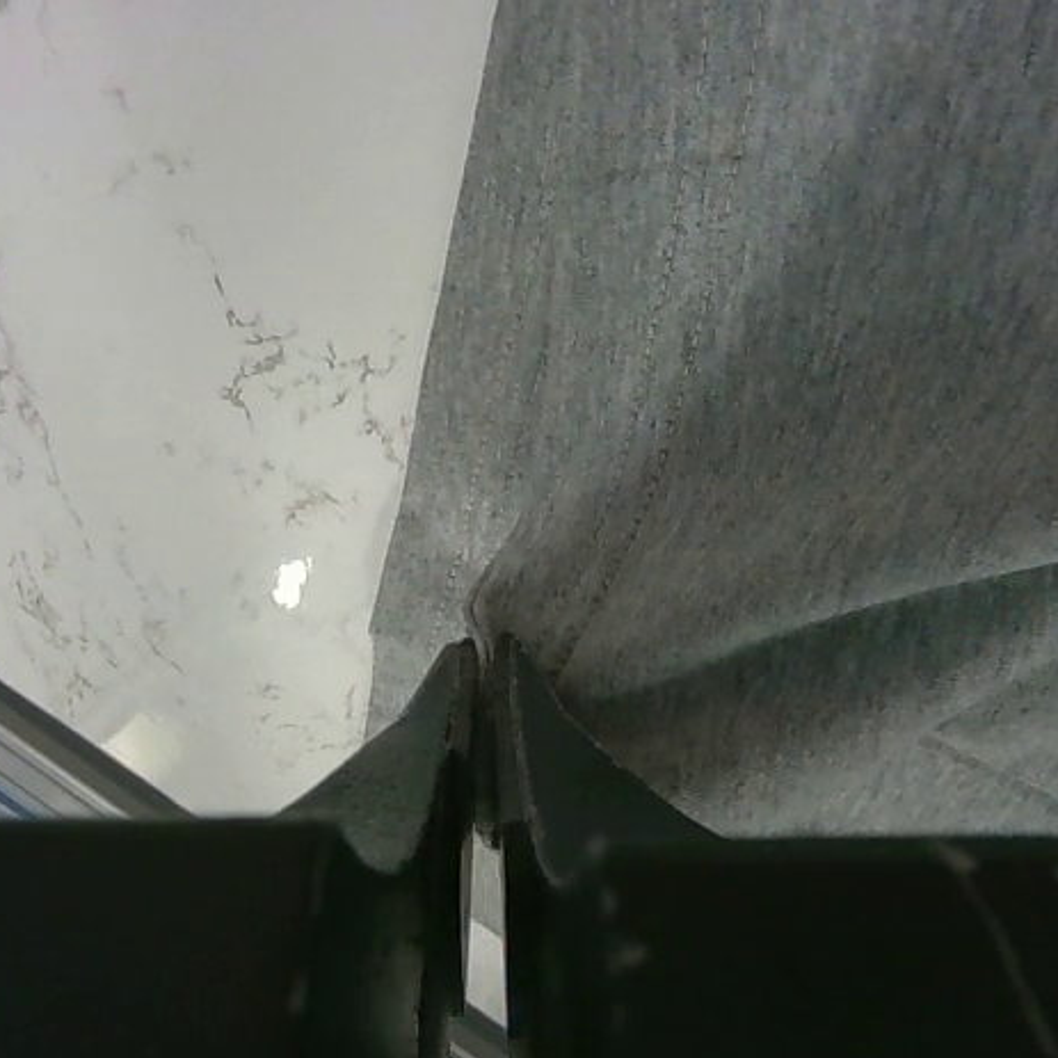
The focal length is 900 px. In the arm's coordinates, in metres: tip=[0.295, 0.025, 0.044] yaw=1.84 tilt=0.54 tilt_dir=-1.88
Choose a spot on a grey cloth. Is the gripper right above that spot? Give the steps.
Grey cloth: pixel (814, 444)
Spot straight below the gripper: (544, 587)
Offset right in the picture ~ 0.041 m
Offset up in the picture ~ 0.035 m
Picture right, in the arm's axes = (cos(yaw), sin(yaw)) = (cos(1.84), sin(1.84)) = (-0.266, 0.964)
Picture up, in the arm's axes = (-sin(yaw), cos(yaw)) = (-0.964, -0.266)
Move = offset right * picture right + offset up * picture up = 0.041 * (-0.266, 0.964) + 0.035 * (-0.964, -0.266) = (-0.045, 0.030) m
Goal = tip + move = (0.295, 0.025) + (-0.045, 0.030) = (0.250, 0.055) m
Distance to move = sqrt((-0.045)**2 + 0.030**2) = 0.054 m
Lined up (within 0.02 m)? 0.054 >= 0.02, so no
